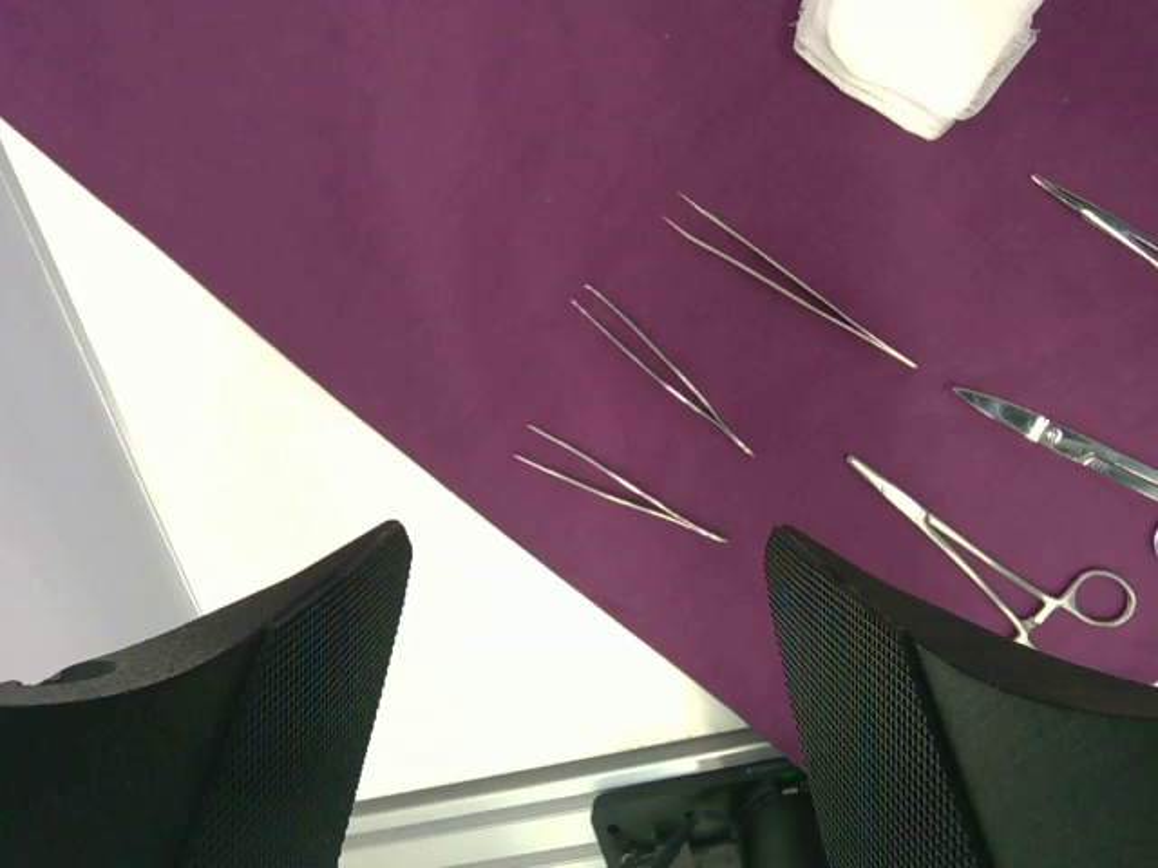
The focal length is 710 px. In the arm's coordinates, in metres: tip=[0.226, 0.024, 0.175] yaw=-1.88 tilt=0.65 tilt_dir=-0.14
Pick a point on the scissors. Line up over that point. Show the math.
Scissors: at (934, 528)
Where the gripper would land: (638, 403)
Error right in the picture ≈ 0.130 m
Error up in the picture ≈ -0.053 m
Picture right, in the arm's axes = (cos(yaw), sin(yaw)) = (cos(-1.88), sin(-1.88)) = (-0.304, -0.953)
Picture up, in the arm's axes = (-sin(yaw), cos(yaw)) = (0.953, -0.304)
Move = error right × picture right + error up × picture up = 0.130 × (-0.304, -0.953) + (-0.053) × (0.953, -0.304) = (-0.090, -0.108) m
Goal = tip + move = (0.226, 0.024) + (-0.090, -0.108) = (0.136, -0.084) m
Length of the move = √((-0.090)² + (-0.108)²) = 0.141 m
Lined up before the move (within 0.02 m)? 0.141 ≥ 0.02, so no
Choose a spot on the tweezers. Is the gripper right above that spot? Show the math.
Tweezers: at (664, 514)
Where the gripper would land: (638, 403)
Error right in the picture ≈ 0.013 m
Error up in the picture ≈ -0.050 m
Picture right, in the arm's axes = (cos(yaw), sin(yaw)) = (cos(-1.88), sin(-1.88)) = (-0.304, -0.953)
Picture up, in the arm's axes = (-sin(yaw), cos(yaw)) = (0.953, -0.304)
Move = error right × picture right + error up × picture up = 0.013 × (-0.304, -0.953) + (-0.050) × (0.953, -0.304) = (-0.052, 0.003) m
Goal = tip + move = (0.226, 0.024) + (-0.052, 0.003) = (0.174, 0.027) m
Length of the move = √((-0.052)² + 0.003²) = 0.052 m
Lined up (within 0.02 m)? 0.052 ≥ 0.02, so no
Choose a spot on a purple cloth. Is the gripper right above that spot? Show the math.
Purple cloth: at (395, 181)
Where the gripper would land: (638, 403)
Error right in the picture ≈ -0.103 m
Error up in the picture ≈ 0.092 m
Picture right, in the arm's axes = (cos(yaw), sin(yaw)) = (cos(-1.88), sin(-1.88)) = (-0.304, -0.953)
Picture up, in the arm's axes = (-sin(yaw), cos(yaw)) = (0.953, -0.304)
Move = error right × picture right + error up × picture up = -0.103 × (-0.304, -0.953) + 0.092 × (0.953, -0.304) = (0.119, 0.070) m
Goal = tip + move = (0.226, 0.024) + (0.119, 0.070) = (0.345, 0.094) m
Length of the move = √(0.119² + 0.070²) = 0.138 m
Lined up (within 0.02 m)? 0.138 ≥ 0.02, so no
